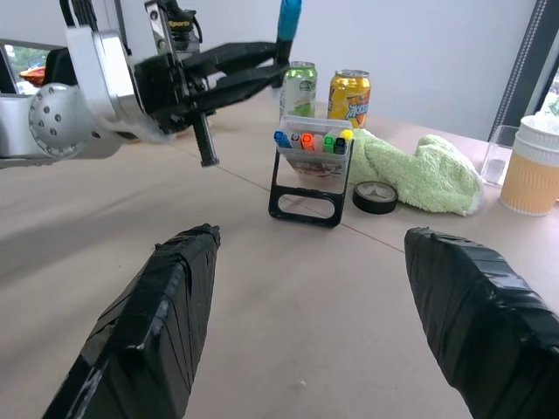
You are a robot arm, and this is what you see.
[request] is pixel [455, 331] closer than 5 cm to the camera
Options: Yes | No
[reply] No
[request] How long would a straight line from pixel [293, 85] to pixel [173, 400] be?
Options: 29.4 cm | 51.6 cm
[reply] 51.6 cm
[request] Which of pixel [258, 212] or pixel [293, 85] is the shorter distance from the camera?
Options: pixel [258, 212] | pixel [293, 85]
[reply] pixel [258, 212]
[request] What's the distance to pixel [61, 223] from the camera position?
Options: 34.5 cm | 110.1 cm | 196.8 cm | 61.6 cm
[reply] 34.5 cm
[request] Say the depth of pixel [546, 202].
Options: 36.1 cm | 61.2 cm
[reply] 36.1 cm
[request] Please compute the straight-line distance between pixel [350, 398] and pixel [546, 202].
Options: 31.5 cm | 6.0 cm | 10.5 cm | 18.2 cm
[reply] 31.5 cm
